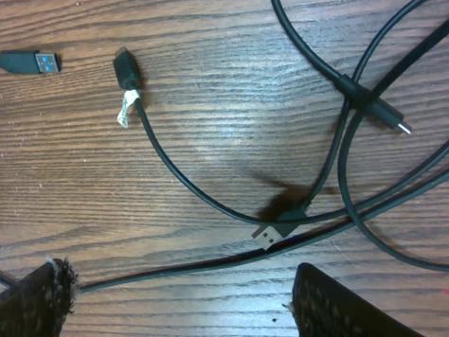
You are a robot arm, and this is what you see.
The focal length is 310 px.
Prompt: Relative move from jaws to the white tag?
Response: 32 mm to the left, 35 mm up, 102 mm forward.

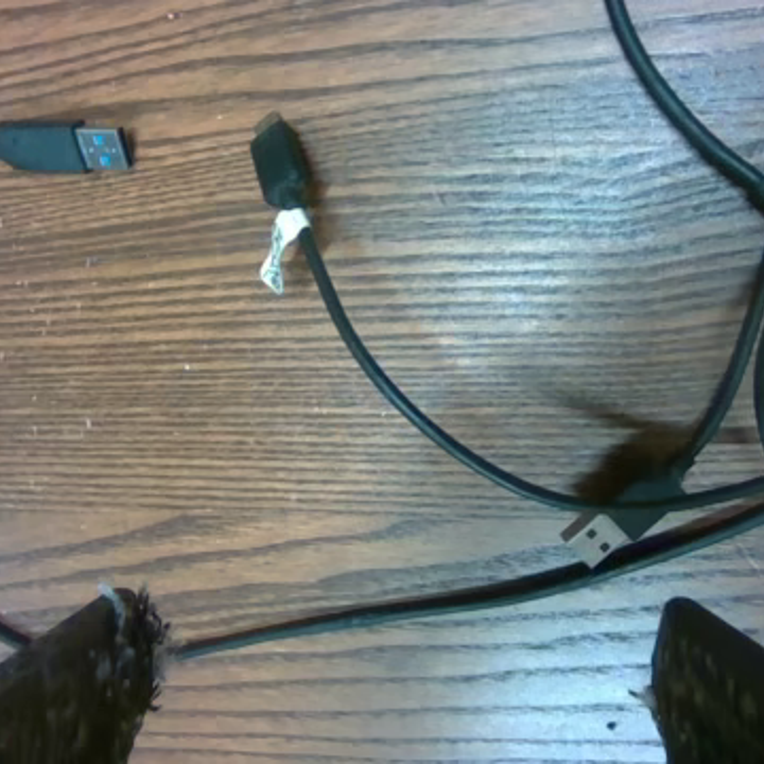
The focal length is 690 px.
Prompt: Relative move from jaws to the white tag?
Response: 32 mm to the left, 35 mm up, 101 mm forward.

